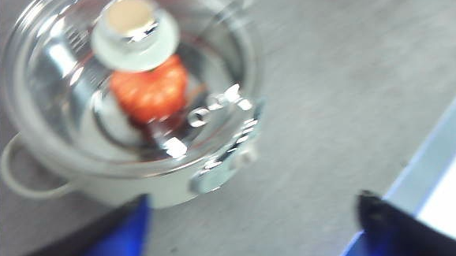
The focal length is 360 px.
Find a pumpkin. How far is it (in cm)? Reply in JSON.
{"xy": [151, 90], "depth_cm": 38.6}
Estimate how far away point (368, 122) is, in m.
0.508
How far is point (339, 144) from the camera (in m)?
0.490
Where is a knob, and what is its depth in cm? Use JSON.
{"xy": [136, 27], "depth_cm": 29.6}
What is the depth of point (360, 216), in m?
0.120
